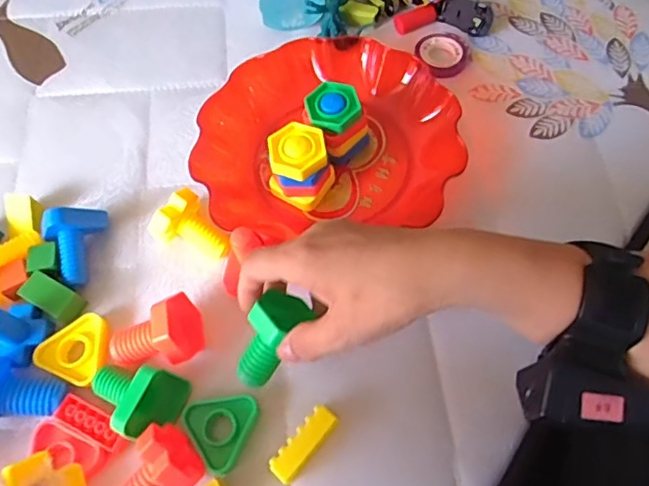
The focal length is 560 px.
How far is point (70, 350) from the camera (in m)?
0.39
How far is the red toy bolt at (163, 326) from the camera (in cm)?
38.5
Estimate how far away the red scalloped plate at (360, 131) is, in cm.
47.4
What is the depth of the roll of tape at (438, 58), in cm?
54.8
